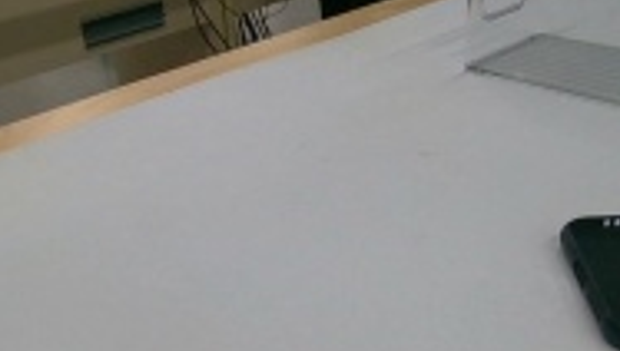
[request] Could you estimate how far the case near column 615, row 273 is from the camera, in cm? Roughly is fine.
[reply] 29 cm
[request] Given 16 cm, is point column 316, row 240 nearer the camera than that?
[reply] no
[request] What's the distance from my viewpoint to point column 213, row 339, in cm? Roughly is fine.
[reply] 26 cm
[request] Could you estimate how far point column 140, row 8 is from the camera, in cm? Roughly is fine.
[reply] 164 cm
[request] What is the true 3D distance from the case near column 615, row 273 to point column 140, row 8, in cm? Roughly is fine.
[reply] 150 cm
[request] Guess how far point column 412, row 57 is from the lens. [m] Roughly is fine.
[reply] 0.54 m
